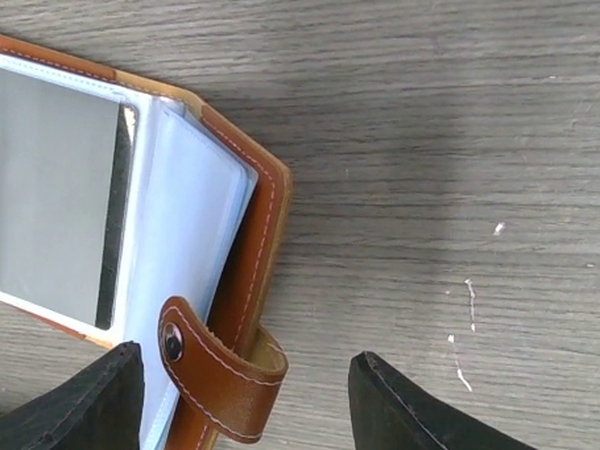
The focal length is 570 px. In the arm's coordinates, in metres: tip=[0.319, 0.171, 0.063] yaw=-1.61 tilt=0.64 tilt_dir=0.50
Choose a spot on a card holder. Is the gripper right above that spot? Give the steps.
Card holder: at (223, 359)
Spot straight below the gripper: (244, 360)
Offset right in the picture ≈ 0.001 m
Offset up in the picture ≈ 0.007 m
Picture right, in the arm's axes = (cos(yaw), sin(yaw)) = (cos(-1.61), sin(-1.61)) = (-0.039, -0.999)
Picture up, in the arm's axes = (-sin(yaw), cos(yaw)) = (0.999, -0.039)
Move = offset right × picture right + offset up × picture up = 0.001 × (-0.039, -0.999) + 0.007 × (0.999, -0.039) = (0.007, -0.001) m
New position = tip + move = (0.319, 0.171) + (0.007, -0.001) = (0.326, 0.170) m
Distance to move = √(0.007² + (-0.001)²) = 0.007 m
Lined up (within 0.02 m)? 0.007 < 0.02, so yes
